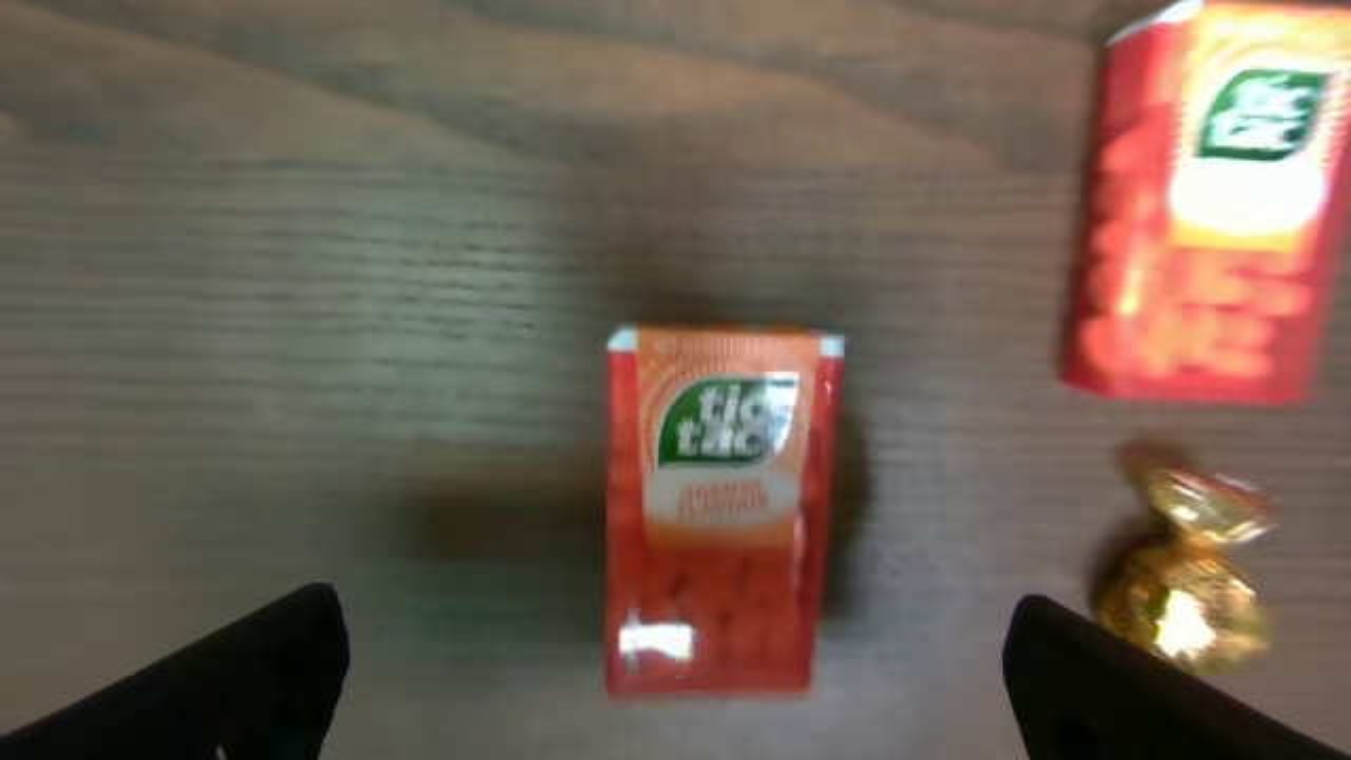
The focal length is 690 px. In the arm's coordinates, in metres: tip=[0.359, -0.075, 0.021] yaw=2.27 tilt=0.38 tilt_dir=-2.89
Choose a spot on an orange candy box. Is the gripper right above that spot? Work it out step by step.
Orange candy box: pixel (718, 507)
Going straight down, the gripper lands at: (653, 596)
Offset right in the image ≈ 0.009 m
Offset up in the image ≈ 0.014 m
Image right, in the arm's axes = (cos(yaw), sin(yaw)) = (cos(2.27), sin(2.27)) = (-0.644, 0.765)
Image up, in the arm's axes = (-sin(yaw), cos(yaw)) = (-0.765, -0.644)
Move = offset right * image right + offset up * image up = 0.009 * (-0.644, 0.765) + 0.014 * (-0.765, -0.644) = (-0.017, -0.002) m
New position = tip + move = (0.359, -0.075) + (-0.017, -0.002) = (0.342, -0.077) m
Distance to move = sqrt((-0.017)^2 + (-0.002)^2) = 0.017 m
Lined up (within 0.02 m)? 0.017 < 0.02, so yes
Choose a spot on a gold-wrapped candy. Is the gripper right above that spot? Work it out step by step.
Gold-wrapped candy: pixel (1193, 571)
Going straight down, the gripper lands at: (653, 596)
Offset right in the image ≈ 0.100 m
Offset up in the image ≈ -0.003 m
Image right, in the arm's axes = (cos(yaw), sin(yaw)) = (cos(2.27), sin(2.27)) = (-0.644, 0.765)
Image up, in the arm's axes = (-sin(yaw), cos(yaw)) = (-0.765, -0.644)
Move = offset right * image right + offset up * image up = 0.100 * (-0.644, 0.765) + (-0.003) * (-0.765, -0.644) = (-0.062, 0.078) m
New position = tip + move = (0.359, -0.075) + (-0.062, 0.078) = (0.297, 0.003) m
Distance to move = sqrt((-0.062)^2 + 0.078^2) = 0.100 m
Lined up (within 0.02 m)? 0.100 >= 0.02, so no
